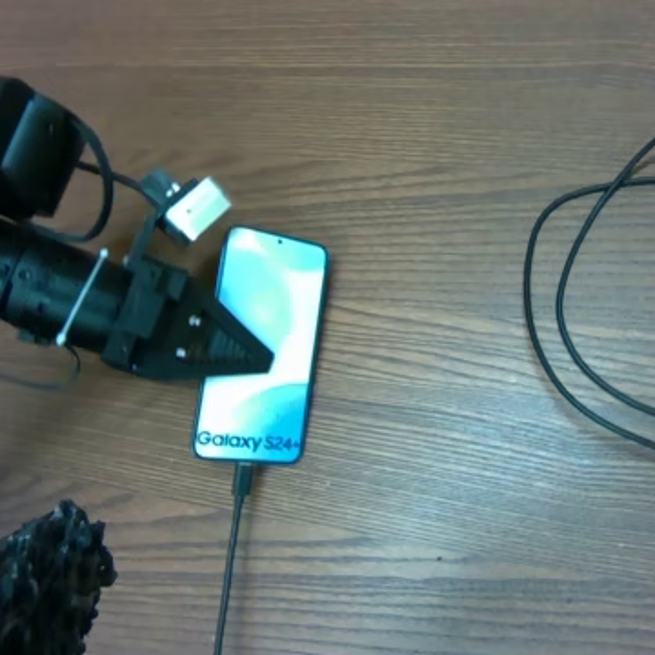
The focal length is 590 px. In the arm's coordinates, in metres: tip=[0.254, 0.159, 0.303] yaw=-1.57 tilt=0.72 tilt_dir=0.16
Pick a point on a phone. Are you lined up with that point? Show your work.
Phone: at (273, 266)
Going straight down, the gripper lands at: (467, 507)
Gap right in the picture ≈ -0.140 m
Gap up in the picture ≈ 0.171 m
Picture right, in the arm's axes = (cos(yaw), sin(yaw)) = (cos(-1.57), sin(-1.57)) = (0.001, -1.000)
Picture up, in the arm's axes = (-sin(yaw), cos(yaw)) = (1.000, 0.001)
Move = gap right * picture right + gap up * picture up = -0.140 * (0.001, -1.000) + 0.171 * (1.000, 0.001) = (0.171, 0.140) m
Target = tip + move = (0.254, 0.159) + (0.171, 0.140) = (0.425, 0.299) m
Distance to move = sqrt(0.171^2 + 0.140^2) = 0.221 m
Lined up (within 0.02 m)? 0.221 >= 0.02, so no
